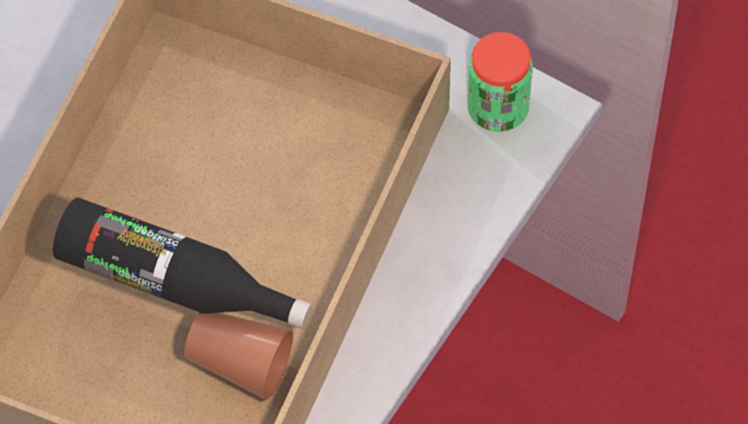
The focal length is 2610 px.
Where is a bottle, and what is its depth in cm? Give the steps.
Position in the image: (166, 264)
Edge pixels: (58, 224), (309, 317)
Size in the image = sqrt((309 - 58)^2 + (317 - 224)^2) = 268 px
True size ≈ 30.7 cm
Depth = focal length * true size / size in the image = 2610 * 30.7 / 268 = 299.0 cm
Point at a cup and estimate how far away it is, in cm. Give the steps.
Position in the image: (240, 351)
Edge pixels: (223, 377), (252, 320)
Size in the image = sqrt((252 - 223)^2 + (377 - 320)^2) = 64 px
True size ≈ 7.2 cm
Depth = focal length * true size / size in the image = 2610 * 7.2 / 64 = 293.6 cm
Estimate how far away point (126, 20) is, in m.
3.165
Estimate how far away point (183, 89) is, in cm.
320.7
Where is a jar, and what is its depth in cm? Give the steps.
Position in the image: (499, 82)
Edge pixels: (469, 80), (530, 83)
Size in the image = sqrt((530 - 469)^2 + (83 - 80)^2) = 61 px
True size ≈ 7.3 cm
Depth = focal length * true size / size in the image = 2610 * 7.3 / 61 = 312.3 cm
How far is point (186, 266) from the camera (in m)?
2.946
